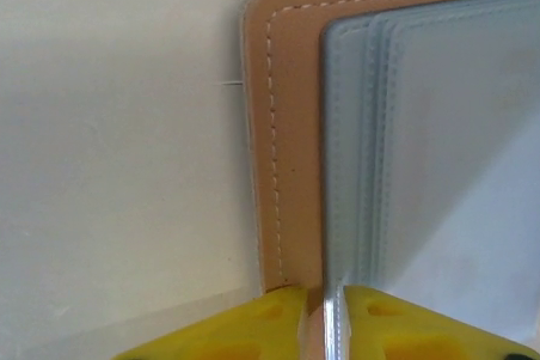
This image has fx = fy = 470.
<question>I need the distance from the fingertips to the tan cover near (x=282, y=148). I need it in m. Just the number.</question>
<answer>0.038</answer>
